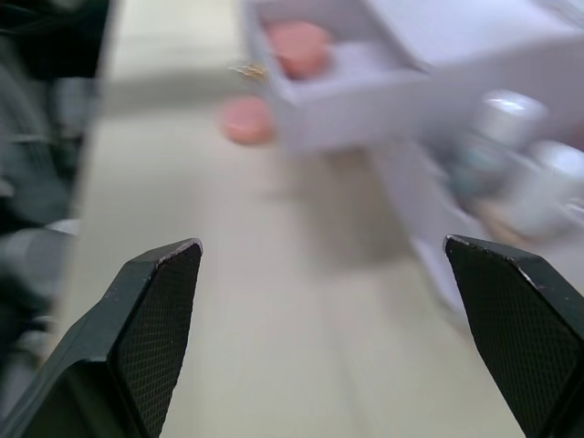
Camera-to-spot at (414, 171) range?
About 0.257 meters
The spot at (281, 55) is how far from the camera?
About 0.271 meters
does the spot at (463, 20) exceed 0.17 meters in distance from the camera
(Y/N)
Y
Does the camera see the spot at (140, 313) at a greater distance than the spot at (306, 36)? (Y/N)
N
